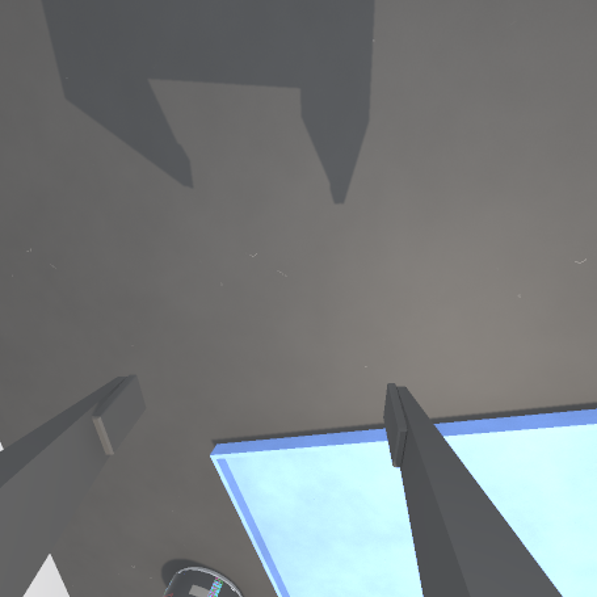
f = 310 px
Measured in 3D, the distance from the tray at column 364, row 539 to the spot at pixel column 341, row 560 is 3.7 centimeters.
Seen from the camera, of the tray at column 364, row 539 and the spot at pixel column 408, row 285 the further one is the tray at column 364, row 539.
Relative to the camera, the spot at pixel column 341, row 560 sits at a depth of 27.9 centimeters.
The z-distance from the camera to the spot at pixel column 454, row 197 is 15.8 centimeters.
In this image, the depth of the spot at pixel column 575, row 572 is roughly 22.0 centimeters.
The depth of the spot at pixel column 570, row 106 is 13.3 centimeters.
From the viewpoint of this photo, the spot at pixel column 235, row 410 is 25.2 centimeters away.
